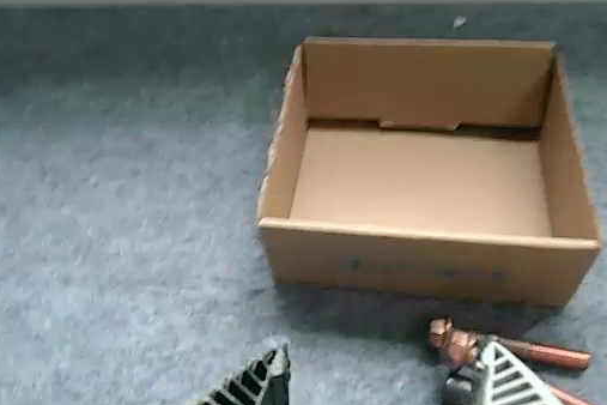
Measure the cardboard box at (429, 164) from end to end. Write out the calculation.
Physical span: about 15.6 cm
Edges: (270, 152), (585, 177)
Apparent span = sqrt((585 - 270)^2 + (177 - 152)^2) = 316 px
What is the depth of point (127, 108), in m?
0.39
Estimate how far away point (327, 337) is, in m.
0.27
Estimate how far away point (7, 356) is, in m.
0.28
